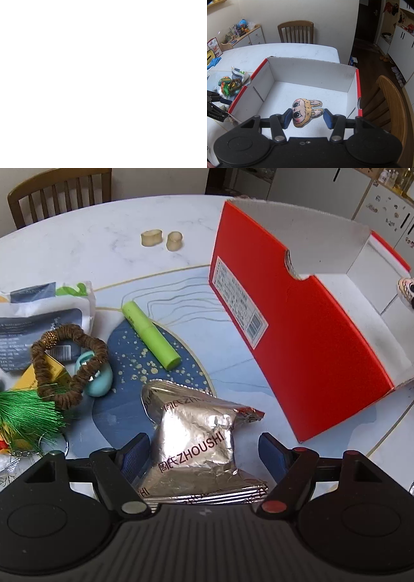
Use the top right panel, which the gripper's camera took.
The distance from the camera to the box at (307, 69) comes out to 285 mm.
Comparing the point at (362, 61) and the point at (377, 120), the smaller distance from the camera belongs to the point at (377, 120).
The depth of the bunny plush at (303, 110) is 137 mm.
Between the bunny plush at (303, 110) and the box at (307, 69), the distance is 171 mm.
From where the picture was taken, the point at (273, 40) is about 1253 mm away.
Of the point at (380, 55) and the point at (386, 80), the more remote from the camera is the point at (380, 55).
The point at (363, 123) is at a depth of 78 mm.
